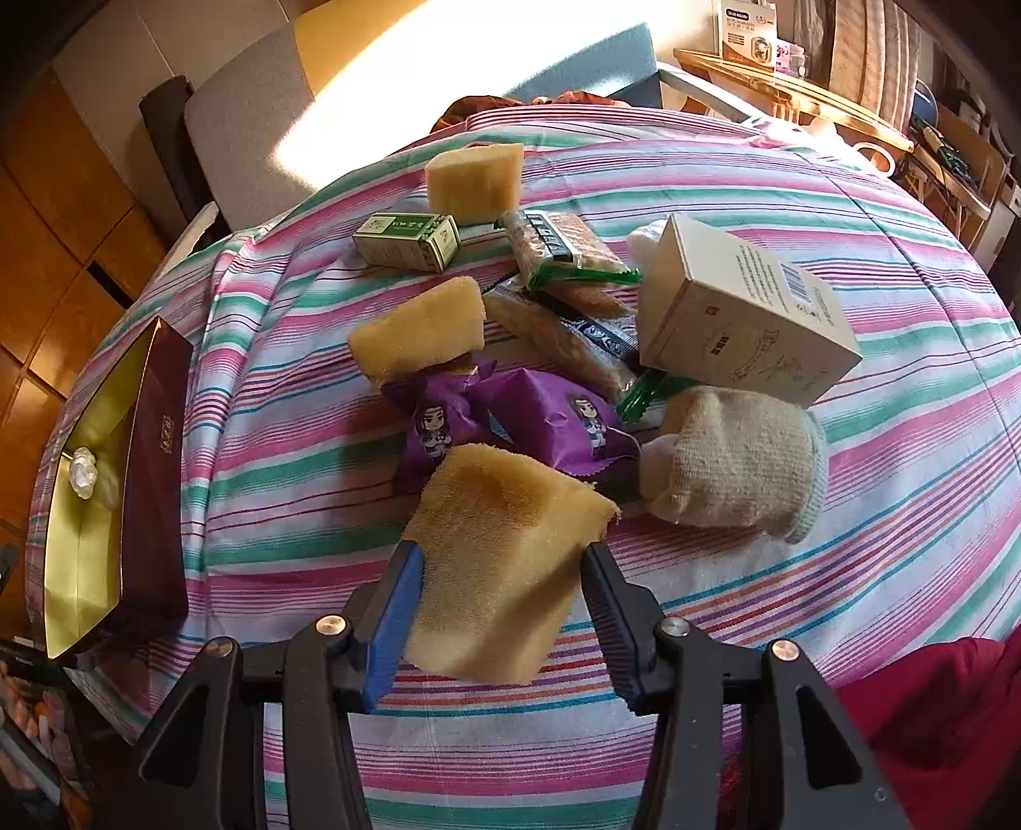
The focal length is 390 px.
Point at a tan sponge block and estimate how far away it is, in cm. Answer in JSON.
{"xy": [505, 556], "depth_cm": 10.5}
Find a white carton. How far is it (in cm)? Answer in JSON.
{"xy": [734, 307], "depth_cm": 11.8}
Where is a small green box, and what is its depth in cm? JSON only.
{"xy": [409, 243], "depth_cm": 22.9}
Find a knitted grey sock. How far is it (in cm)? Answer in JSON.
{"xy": [741, 460], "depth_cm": 11.7}
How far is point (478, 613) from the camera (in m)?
0.10
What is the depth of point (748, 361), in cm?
13.9
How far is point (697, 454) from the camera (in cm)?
12.0
